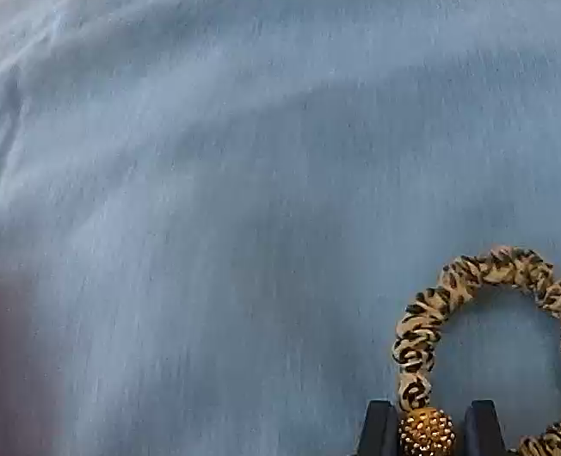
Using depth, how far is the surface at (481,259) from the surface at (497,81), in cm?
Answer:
Somewhere around 7.5 centimeters.
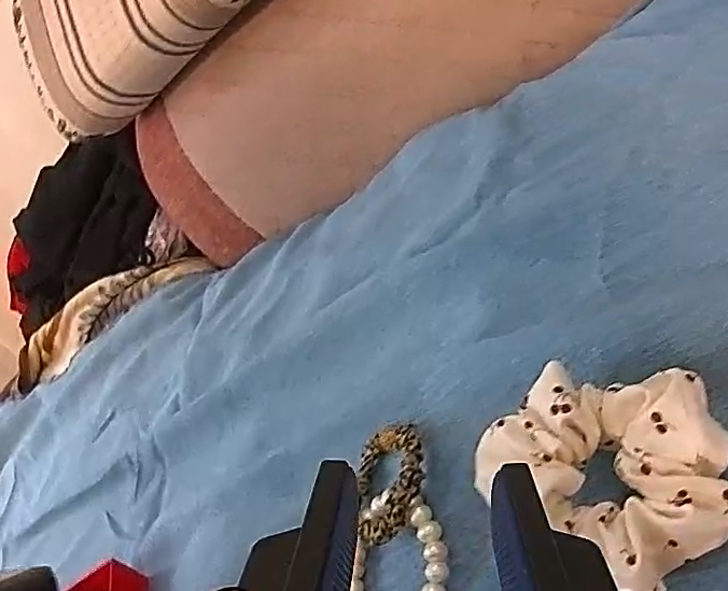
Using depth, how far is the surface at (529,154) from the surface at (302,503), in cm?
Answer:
Somewhere around 24.8 centimeters.
